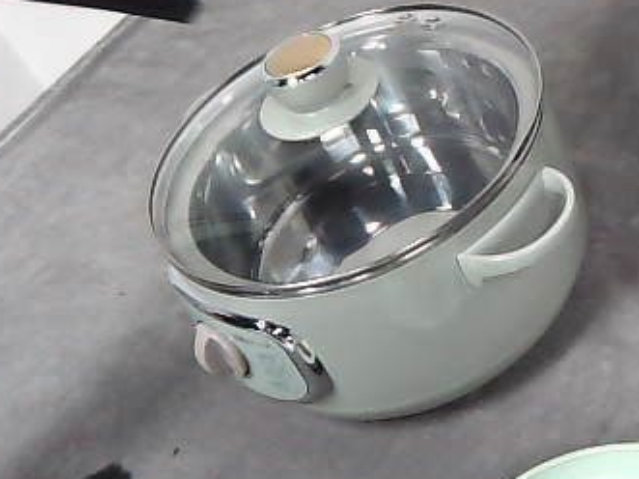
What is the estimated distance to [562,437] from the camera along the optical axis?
47.0cm

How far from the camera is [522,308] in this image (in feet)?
1.514

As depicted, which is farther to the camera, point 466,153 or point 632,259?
point 466,153

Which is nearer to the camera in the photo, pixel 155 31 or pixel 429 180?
pixel 429 180

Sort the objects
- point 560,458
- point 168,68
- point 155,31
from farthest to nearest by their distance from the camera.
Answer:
point 155,31 > point 168,68 > point 560,458

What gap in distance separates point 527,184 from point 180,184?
0.212m

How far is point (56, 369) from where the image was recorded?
690mm

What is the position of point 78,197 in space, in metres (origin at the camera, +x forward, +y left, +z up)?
(0.849, 0.218, 0.037)

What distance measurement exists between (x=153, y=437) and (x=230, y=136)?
0.208 metres

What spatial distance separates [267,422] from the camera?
1.861 feet

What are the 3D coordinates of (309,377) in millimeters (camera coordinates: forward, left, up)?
(472, 5, -74)

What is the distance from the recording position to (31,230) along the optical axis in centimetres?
84.1

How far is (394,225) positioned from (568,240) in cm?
17.9

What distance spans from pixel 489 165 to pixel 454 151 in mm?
29

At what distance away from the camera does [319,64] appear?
47.2cm

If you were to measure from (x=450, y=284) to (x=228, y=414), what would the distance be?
0.712 ft

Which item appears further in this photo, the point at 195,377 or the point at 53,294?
the point at 53,294

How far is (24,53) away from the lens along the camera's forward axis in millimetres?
1722

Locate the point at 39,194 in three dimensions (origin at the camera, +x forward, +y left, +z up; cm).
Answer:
(88.2, 26.0, 4.2)

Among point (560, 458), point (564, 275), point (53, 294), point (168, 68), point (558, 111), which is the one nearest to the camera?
point (560, 458)

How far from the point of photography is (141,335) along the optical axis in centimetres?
67.9

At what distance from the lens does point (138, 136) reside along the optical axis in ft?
2.918

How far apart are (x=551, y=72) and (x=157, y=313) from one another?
0.366 m
